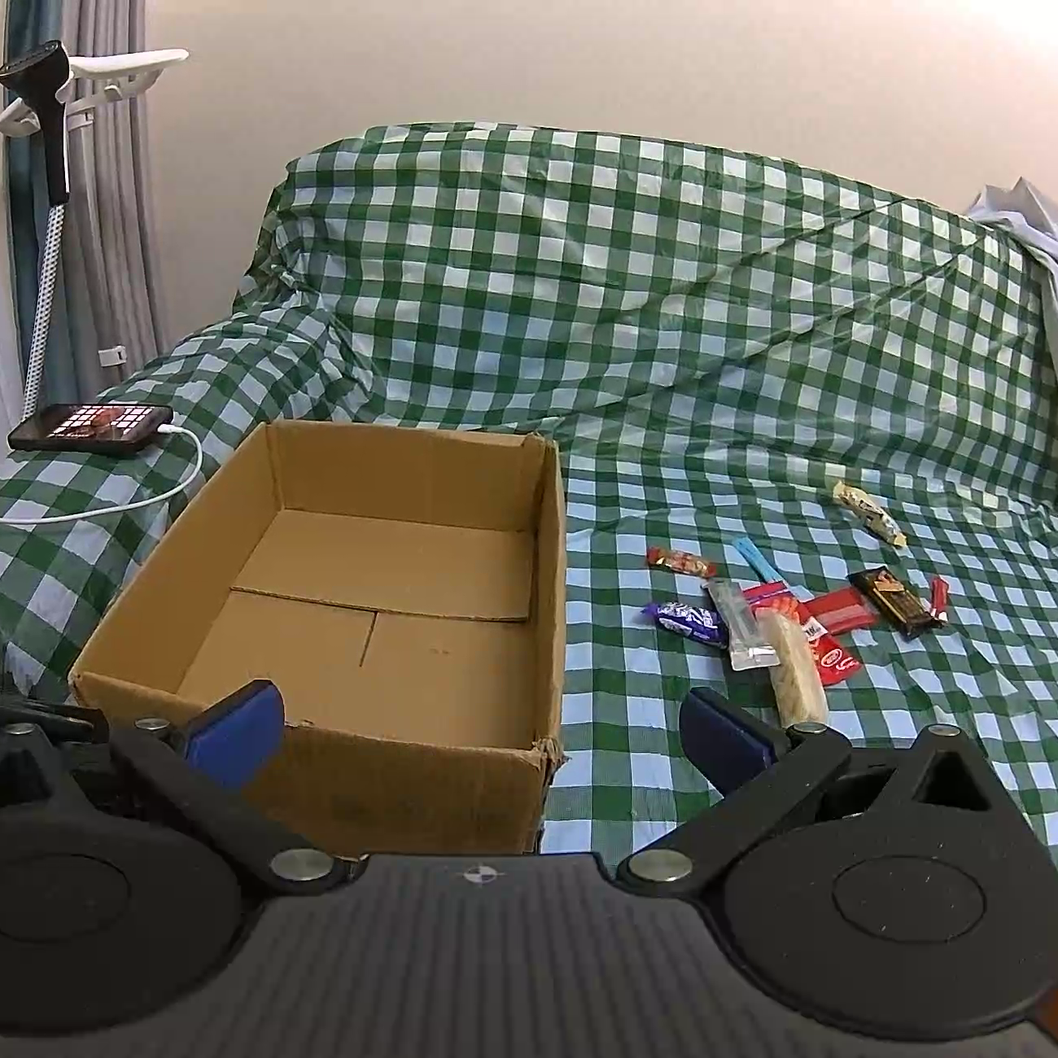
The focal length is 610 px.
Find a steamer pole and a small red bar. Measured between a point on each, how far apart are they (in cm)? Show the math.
Steamer pole: at (50, 250), depth ≈ 63.1 cm
Small red bar: at (679, 561), depth ≈ 60.1 cm
Offset across the image ≈ 92.7 cm
Depth offset = 63.1 − 60.1 = 3.0 cm
Distance = √(offset across the image² + depth offset²) = √(92.7² + 3.0²) = 92.7 cm
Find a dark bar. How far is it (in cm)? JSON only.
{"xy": [895, 602], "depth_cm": 52.7}
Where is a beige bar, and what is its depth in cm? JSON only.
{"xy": [797, 679], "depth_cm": 41.9}
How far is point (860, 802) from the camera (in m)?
0.07
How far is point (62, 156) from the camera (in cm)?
56.7
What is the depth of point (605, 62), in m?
0.70
